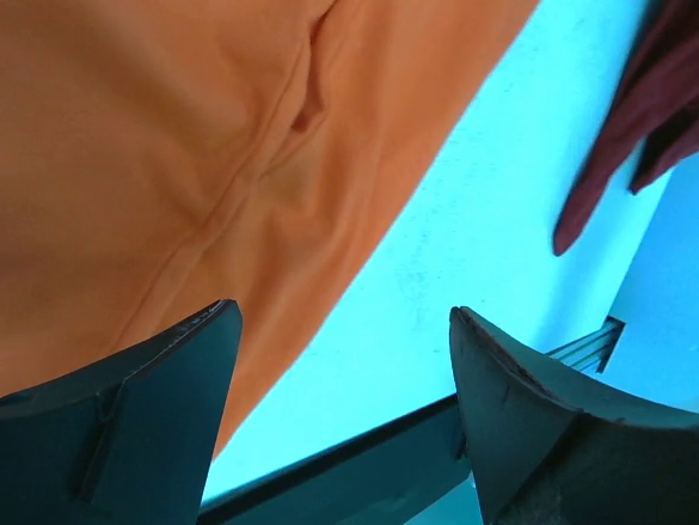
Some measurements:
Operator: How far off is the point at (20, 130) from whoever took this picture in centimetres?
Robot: ~13.5cm
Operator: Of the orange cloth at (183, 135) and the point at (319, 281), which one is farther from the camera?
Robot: The point at (319, 281)
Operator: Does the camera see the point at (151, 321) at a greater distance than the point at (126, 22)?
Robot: Yes
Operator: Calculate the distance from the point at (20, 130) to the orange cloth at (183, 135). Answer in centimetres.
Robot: ~4.7cm
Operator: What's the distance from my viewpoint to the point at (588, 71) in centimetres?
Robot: ~33.8cm
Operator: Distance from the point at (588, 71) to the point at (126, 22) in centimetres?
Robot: ~32.0cm
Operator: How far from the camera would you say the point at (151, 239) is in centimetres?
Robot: ~17.0cm
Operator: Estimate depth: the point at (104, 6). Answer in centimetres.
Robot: ~13.4cm
